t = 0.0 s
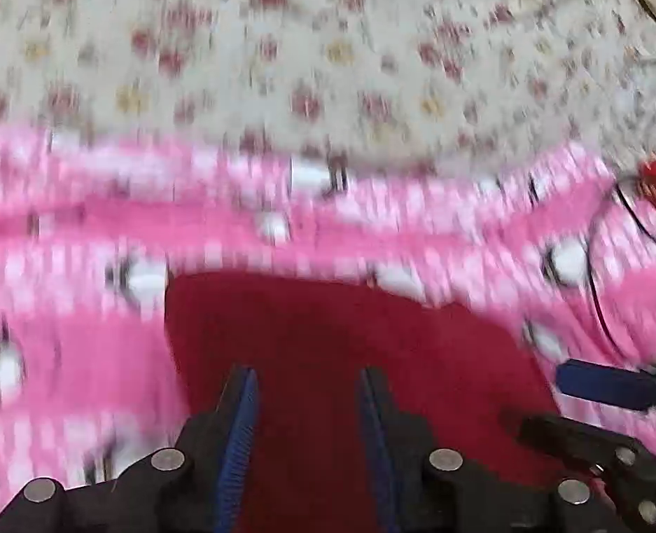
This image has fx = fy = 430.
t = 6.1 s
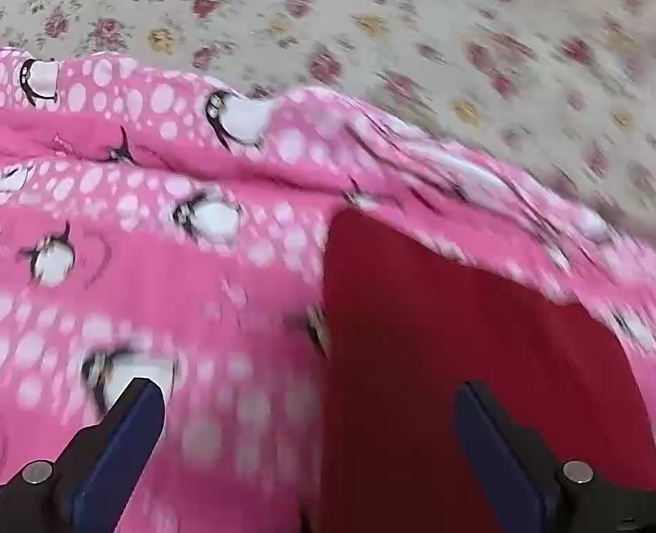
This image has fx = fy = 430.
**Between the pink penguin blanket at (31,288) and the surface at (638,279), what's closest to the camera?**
Should be the pink penguin blanket at (31,288).

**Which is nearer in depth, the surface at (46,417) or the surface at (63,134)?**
Should be the surface at (46,417).

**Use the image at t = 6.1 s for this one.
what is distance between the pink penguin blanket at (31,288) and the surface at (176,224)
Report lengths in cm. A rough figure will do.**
Straight line: 11 cm.

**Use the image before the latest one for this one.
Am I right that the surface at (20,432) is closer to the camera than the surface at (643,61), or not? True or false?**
True.

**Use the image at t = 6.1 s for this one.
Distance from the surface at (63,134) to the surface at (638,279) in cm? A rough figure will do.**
Somewhere around 56 cm.

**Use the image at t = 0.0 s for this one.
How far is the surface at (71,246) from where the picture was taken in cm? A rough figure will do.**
Looks like 27 cm.

